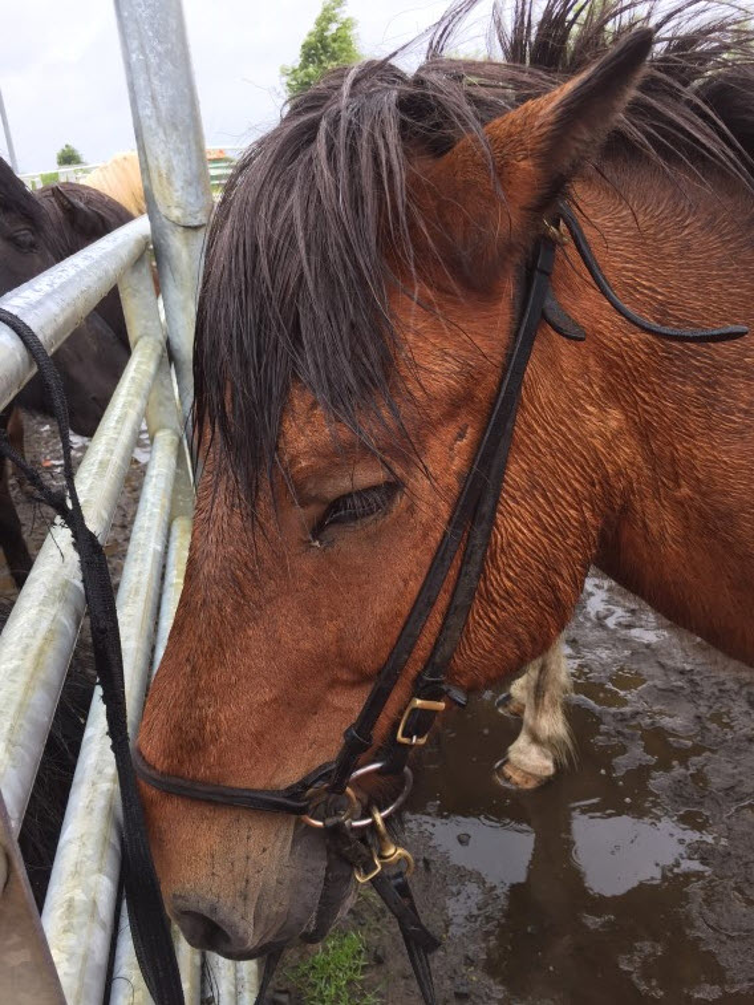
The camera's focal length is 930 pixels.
> Report the point-to-point distance between pixel 255,498 and the brass buckle @ 389,846. Use cm.
~26.4 cm
> How do pixel 255,498 and pixel 635,550 compare, which is closer to the camera?
pixel 255,498
> At what distance from the camera does the brass buckle @ 389,846 appear? Use cm.
~63.5 cm
> What's the distance from my viewpoint to the black leather bridle @ 412,629? Use cm.
~58.3 cm
> How far does the camera sit from pixel 479,433? Use cm.
~57.5 cm
> Estimate the distance from the camera to pixel 672,248. Use cm.
~62.1 cm
> Taking depth into account, what's the distance between pixel 672,248 and the black leather bridle @ 412,629? Use cm.
~30.6 cm
